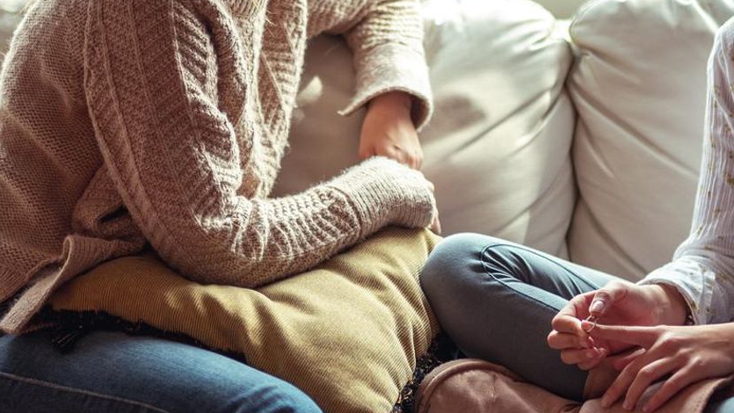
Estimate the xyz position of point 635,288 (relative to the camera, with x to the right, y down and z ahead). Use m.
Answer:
(0.32, 0.10, 1.61)

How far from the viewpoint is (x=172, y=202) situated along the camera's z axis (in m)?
1.54

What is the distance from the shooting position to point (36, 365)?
1.51 meters

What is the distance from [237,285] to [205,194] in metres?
0.13

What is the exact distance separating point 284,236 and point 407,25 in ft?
1.66

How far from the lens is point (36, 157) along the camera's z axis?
1591 millimetres

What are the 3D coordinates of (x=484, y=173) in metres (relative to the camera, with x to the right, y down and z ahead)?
(0.17, -0.05, 1.96)

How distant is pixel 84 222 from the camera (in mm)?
1603

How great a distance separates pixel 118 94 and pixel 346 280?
0.36 meters

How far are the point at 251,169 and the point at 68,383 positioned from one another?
383 millimetres

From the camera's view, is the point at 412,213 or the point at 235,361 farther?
the point at 412,213

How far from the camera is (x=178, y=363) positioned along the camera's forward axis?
148cm

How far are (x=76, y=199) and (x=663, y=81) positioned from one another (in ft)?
2.89

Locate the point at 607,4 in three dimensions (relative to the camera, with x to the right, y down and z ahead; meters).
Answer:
(0.37, -0.31, 2.05)

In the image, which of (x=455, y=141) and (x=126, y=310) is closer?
(x=126, y=310)

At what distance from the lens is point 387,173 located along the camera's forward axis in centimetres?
178

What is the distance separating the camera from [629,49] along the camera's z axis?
2.00m

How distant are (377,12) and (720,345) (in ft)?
2.50

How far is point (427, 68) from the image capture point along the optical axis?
6.60 ft

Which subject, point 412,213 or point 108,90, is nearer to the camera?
point 108,90

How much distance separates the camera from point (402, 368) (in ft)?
5.27
